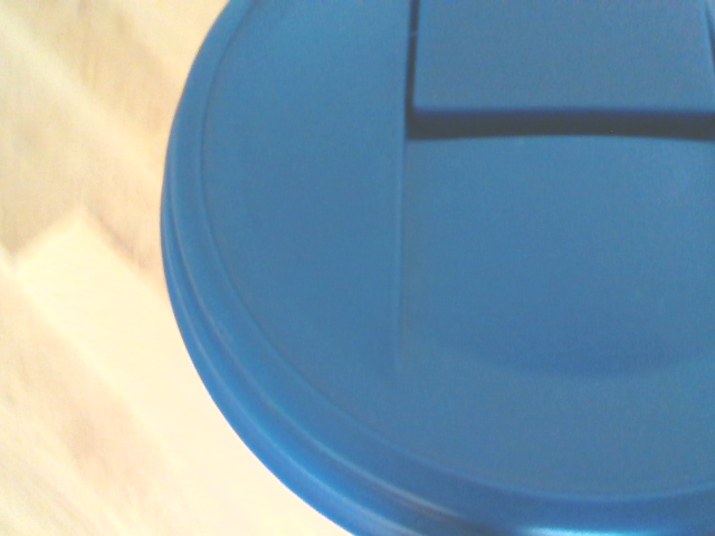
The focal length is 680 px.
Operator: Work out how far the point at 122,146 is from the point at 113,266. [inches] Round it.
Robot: 3 inches
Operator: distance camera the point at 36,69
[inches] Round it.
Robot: 15 inches
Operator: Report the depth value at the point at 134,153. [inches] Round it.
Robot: 15 inches
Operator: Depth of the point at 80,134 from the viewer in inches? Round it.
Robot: 15 inches
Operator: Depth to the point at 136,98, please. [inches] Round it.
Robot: 15 inches
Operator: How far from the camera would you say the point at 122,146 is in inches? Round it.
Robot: 15 inches
